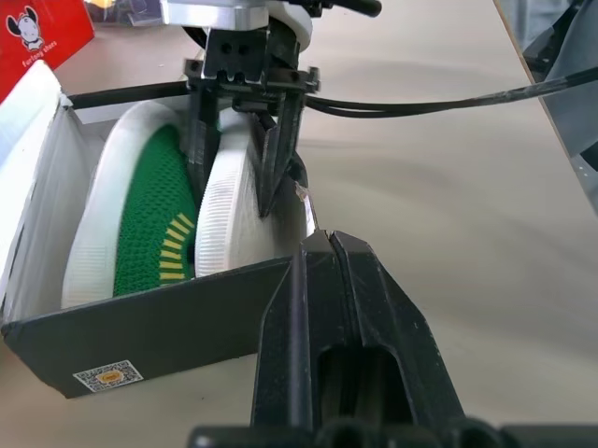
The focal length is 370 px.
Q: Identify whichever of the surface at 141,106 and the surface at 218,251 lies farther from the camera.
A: surface at 141,106
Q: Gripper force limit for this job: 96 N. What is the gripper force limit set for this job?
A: 96 N
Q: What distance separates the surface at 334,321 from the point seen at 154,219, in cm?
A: 14.2
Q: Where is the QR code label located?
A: On the outer side of the open box
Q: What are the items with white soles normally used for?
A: Wearing on the feet
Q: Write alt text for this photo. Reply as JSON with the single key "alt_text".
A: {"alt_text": "A black robotic gripper reaches into an open box on a table, with another gripper's dark jaws in the foreground."}
